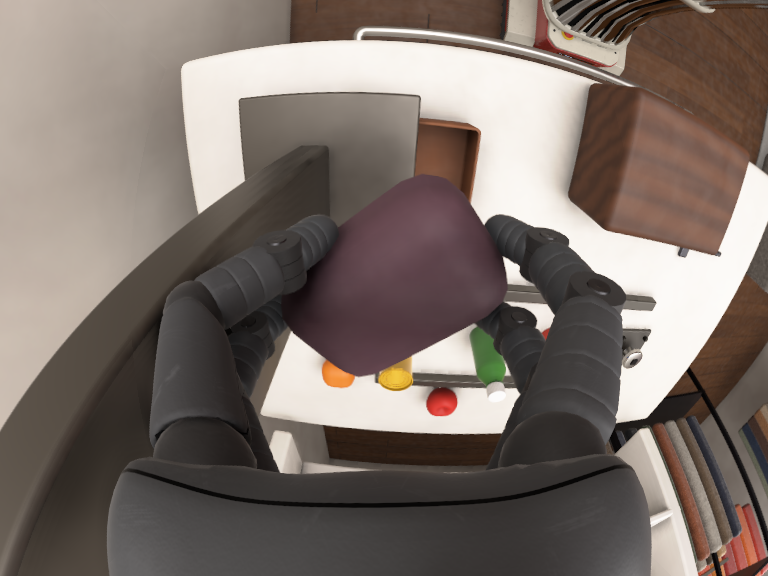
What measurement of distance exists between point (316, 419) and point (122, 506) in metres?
0.68

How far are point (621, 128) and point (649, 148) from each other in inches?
1.30

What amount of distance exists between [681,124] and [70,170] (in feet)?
2.33

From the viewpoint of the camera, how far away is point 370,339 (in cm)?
12.2

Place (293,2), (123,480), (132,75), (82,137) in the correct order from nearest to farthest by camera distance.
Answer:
1. (123,480)
2. (82,137)
3. (132,75)
4. (293,2)

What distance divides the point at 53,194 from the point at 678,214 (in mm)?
740

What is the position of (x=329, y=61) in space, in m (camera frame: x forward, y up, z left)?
(0.278, 0.237, 0.057)

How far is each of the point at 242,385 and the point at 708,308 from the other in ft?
2.55

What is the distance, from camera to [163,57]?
381 millimetres

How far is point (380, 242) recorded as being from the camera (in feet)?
0.34

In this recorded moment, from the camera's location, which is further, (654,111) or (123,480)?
(654,111)

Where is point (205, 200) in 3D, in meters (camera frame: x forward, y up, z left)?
(0.374, 0.116, 0.237)

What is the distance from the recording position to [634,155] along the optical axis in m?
0.22

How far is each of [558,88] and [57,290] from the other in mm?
661

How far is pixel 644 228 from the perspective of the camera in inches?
10.01

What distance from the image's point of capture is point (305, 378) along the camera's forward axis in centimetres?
56.1

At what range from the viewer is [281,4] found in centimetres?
76.5

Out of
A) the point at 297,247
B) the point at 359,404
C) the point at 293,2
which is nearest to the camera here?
the point at 297,247

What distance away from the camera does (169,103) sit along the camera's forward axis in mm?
443

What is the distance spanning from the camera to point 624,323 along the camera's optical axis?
45.1 cm

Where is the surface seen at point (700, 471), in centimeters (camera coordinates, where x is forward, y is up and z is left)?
(96.4, -102.8, -177.3)

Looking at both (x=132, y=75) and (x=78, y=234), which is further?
(x=132, y=75)

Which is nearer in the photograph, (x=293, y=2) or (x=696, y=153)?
(x=696, y=153)
